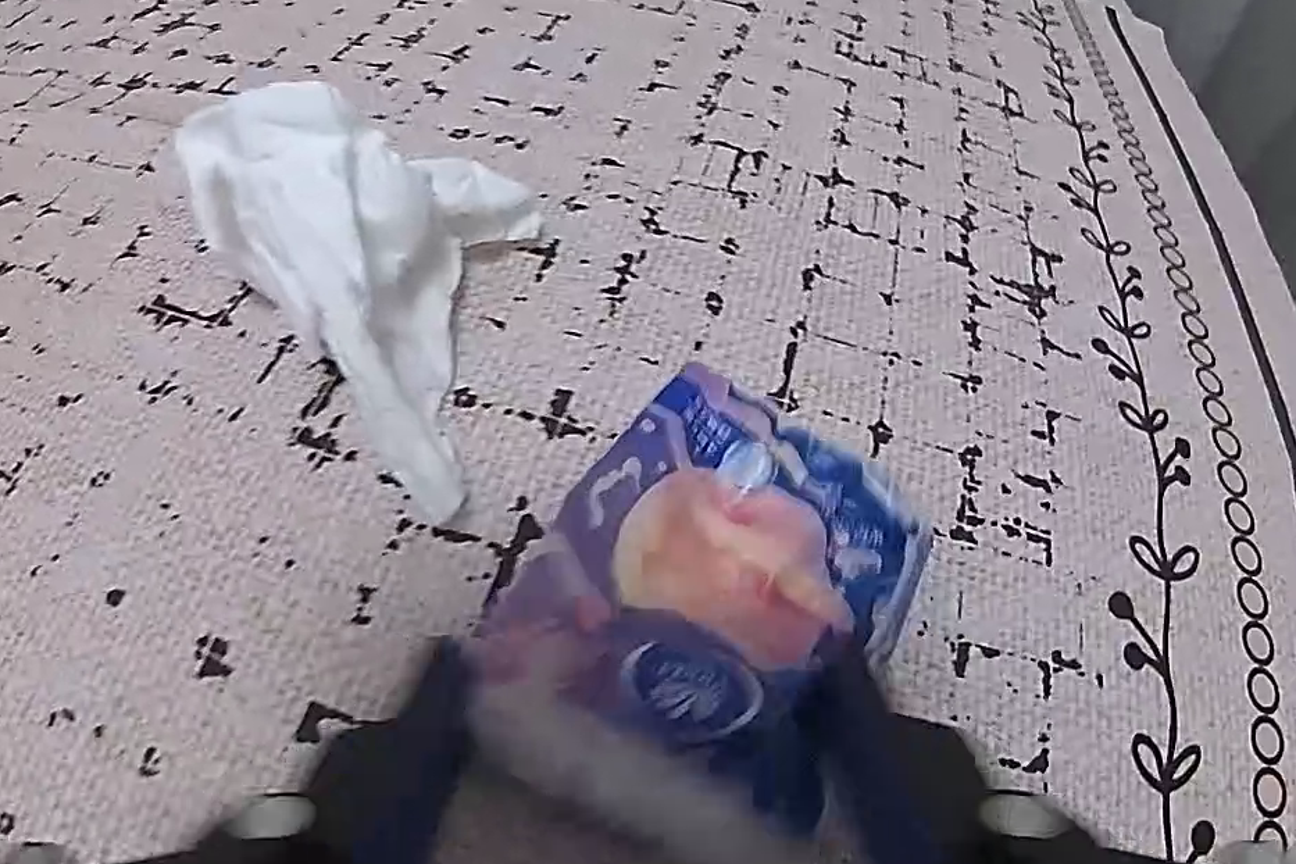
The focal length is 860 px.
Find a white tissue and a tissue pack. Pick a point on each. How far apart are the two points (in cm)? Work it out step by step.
White tissue: pixel (352, 238), depth ~ 13.5 cm
Tissue pack: pixel (645, 664), depth ~ 10.1 cm
Difference across the image ~ 7.8 cm
Depth difference = 13.5 - 10.1 = 3.4 cm
Distance = sqrt(difference across the image**2 + depth difference**2) = sqrt(7.8**2 + 3.4**2) = 8.5 cm
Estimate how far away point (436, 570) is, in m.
0.140
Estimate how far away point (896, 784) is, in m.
0.081
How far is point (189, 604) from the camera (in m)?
0.129
